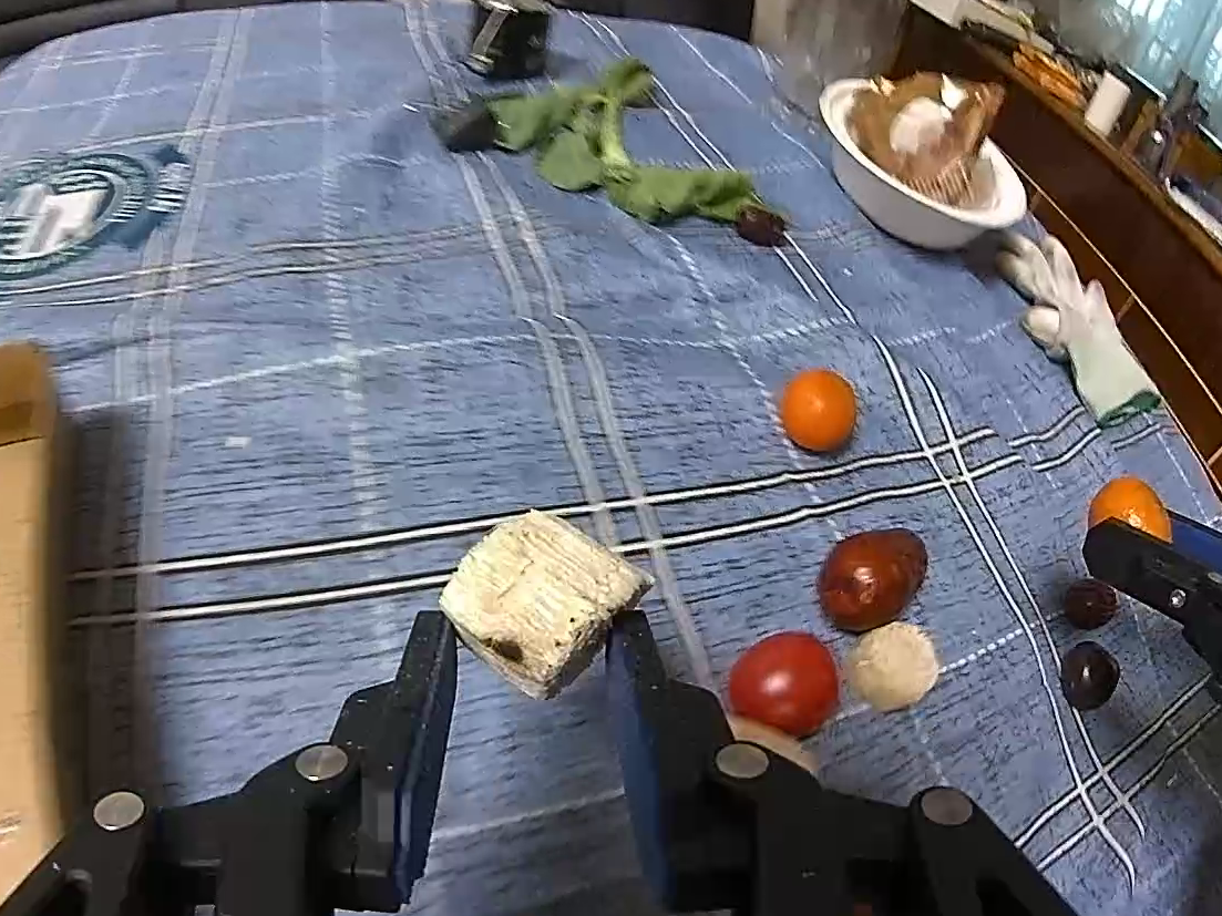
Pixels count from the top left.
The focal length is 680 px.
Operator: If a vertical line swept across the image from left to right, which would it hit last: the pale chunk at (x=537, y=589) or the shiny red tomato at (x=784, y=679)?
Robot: The shiny red tomato.
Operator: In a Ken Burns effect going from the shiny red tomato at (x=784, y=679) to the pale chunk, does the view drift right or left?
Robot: Left.
